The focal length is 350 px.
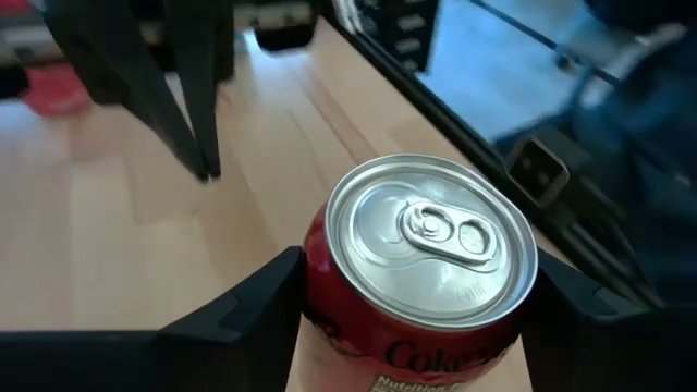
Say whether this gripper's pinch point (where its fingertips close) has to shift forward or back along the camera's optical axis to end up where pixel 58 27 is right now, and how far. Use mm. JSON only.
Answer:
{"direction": "forward", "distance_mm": 28}

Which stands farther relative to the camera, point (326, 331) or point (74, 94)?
point (74, 94)

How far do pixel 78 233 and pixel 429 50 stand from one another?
627 mm

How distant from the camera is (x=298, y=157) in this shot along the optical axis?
0.329 m

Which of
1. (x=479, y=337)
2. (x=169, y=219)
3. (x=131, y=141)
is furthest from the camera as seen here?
(x=131, y=141)

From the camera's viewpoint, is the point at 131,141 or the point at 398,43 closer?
the point at 131,141

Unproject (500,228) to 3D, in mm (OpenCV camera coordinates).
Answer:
(38, 7, 91)

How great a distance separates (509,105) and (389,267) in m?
1.828

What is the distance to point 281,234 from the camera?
0.277 meters

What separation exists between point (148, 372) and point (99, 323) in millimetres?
255

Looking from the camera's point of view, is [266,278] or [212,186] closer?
[266,278]

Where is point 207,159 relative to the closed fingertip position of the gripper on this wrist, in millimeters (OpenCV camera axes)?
(-72, -36, 42)

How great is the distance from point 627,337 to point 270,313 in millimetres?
58

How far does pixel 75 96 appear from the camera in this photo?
362mm

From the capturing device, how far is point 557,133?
0.857 feet

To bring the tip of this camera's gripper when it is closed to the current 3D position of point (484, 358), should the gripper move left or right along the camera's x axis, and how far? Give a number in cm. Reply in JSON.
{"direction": "right", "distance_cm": 1.9}

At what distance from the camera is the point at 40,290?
24.9 cm

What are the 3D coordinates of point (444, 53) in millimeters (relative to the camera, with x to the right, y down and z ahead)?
(526, -827, 1986)

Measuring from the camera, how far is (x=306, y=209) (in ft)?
0.957

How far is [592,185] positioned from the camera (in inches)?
9.67

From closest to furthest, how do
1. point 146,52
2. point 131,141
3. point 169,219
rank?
point 146,52
point 169,219
point 131,141

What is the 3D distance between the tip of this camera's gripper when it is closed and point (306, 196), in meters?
0.198

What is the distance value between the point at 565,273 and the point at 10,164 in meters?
0.444

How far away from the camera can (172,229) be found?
281mm

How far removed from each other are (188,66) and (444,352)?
0.496 feet

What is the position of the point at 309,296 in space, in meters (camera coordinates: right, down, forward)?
(-0.011, 0.025, 0.089)

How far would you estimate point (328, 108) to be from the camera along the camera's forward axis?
374 millimetres
